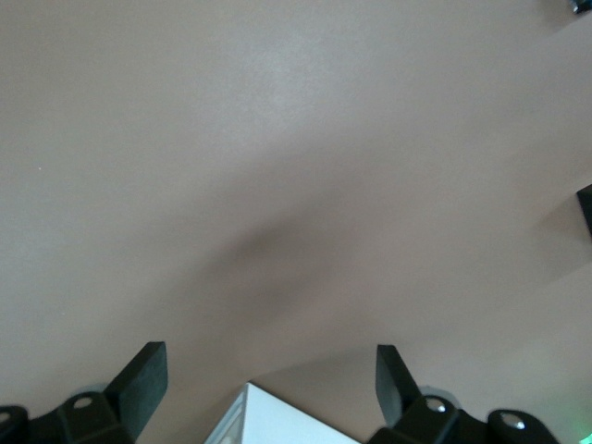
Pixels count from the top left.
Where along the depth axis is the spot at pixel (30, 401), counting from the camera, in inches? Looks like 17.1 in.
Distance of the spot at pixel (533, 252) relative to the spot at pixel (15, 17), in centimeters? Just about 59.7 cm.
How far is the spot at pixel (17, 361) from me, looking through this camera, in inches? I'd estimate 16.5 in.
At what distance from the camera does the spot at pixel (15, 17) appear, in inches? It's about 13.1 in away.
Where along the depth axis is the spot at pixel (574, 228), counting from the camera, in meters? Looks like 0.419 m.
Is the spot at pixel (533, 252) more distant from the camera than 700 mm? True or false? False.
